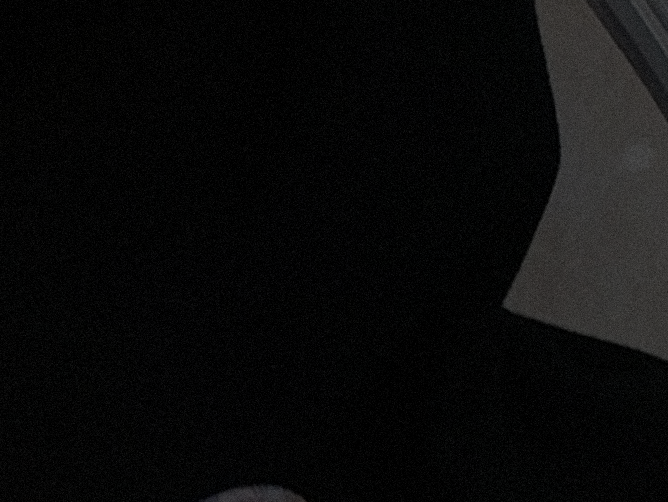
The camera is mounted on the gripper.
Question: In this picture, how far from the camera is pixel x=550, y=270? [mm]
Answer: 167

